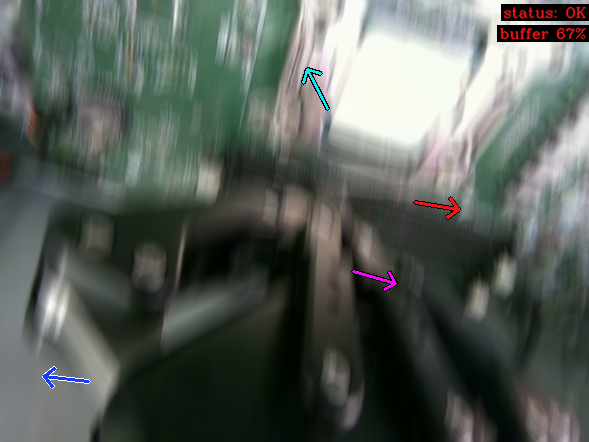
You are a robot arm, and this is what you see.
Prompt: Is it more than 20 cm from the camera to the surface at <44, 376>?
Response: no

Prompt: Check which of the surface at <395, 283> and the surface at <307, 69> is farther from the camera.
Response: surface at <307, 69>

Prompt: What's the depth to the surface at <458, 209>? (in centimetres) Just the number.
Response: 17.0

